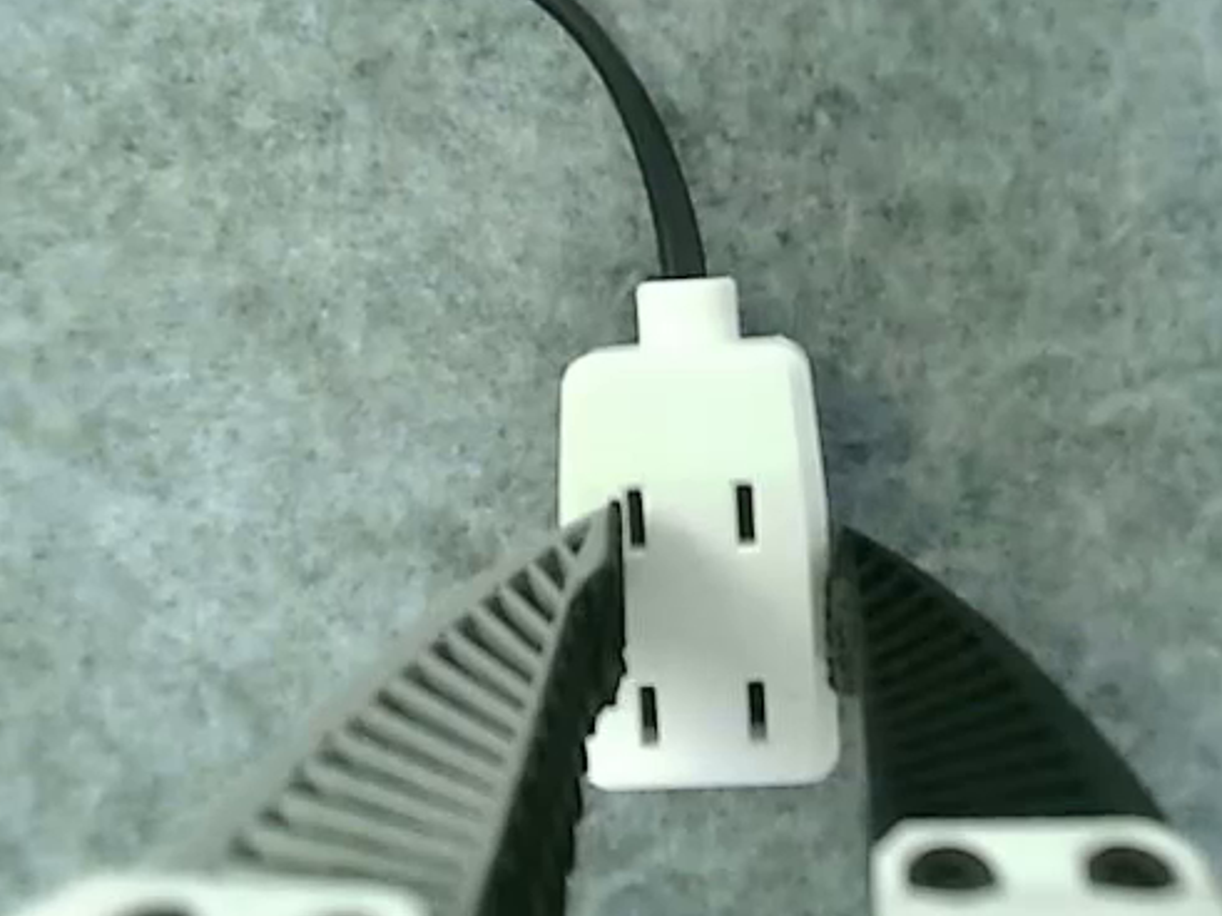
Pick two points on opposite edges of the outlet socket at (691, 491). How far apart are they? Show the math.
Real size ≈ 5.5 cm
Edge pixels: (677, 282), (713, 786)
Size in pixels = sqrt((713 - 677)^2 + (786 - 282)^2) = 505 px
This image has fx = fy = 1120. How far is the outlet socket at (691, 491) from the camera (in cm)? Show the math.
Distance = focal length * real size / size in pixels = 1120 * 5.5 / 505 = 12.2 cm
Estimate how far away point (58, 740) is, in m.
0.135
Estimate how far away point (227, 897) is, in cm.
7.1
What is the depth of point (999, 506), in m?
0.145
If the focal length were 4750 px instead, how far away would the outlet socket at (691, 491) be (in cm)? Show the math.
Distance = focal length * real size / size in pixels = 4750 * 5.5 / 505 = 51.7 cm
